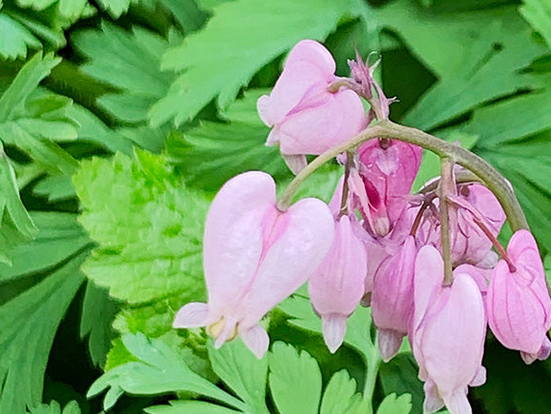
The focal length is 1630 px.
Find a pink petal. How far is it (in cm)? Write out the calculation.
Pixel: (236, 236)
Endpoints: (214, 317), (253, 171)
Apparent size = √((253 − 214)² + (317 − 171)²) = 151 px
Physical size ≈ 2.1 cm
Depth = focal length × physical size ÷ apparent size = 1630 × 2.1 ÷ 151 = 22.7 cm
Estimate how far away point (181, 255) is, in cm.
33.4
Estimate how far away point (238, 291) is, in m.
0.229
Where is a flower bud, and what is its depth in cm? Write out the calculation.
Pixel: (339, 281)
Endpoints: (328, 347), (350, 217)
Apparent size = √((350 − 328)² + (347 − 217)²) = 132 px
Physical size ≈ 1.9 cm
Depth = focal length × physical size ÷ apparent size = 1630 × 1.9 ÷ 132 = 23.5 cm
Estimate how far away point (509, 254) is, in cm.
23.9
